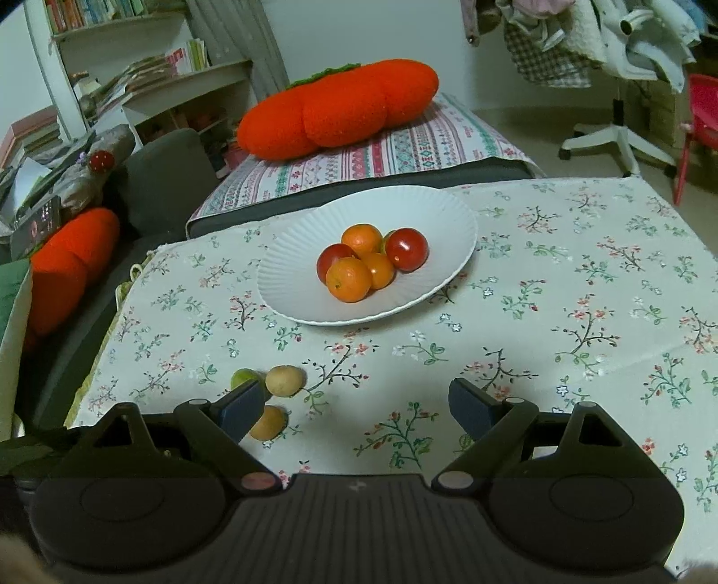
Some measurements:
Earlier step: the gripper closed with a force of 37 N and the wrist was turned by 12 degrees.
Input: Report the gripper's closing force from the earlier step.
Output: The gripper closed with a force of 37 N.
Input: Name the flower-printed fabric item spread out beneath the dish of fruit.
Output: A tablecloth
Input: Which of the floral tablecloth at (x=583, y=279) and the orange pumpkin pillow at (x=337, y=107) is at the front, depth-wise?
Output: the floral tablecloth
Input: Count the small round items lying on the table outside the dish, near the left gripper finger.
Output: Three
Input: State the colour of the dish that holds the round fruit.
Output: White
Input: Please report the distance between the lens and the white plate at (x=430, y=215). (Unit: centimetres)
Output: approximately 32.4 cm
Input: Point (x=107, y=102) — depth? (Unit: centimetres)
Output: approximately 79.1 cm
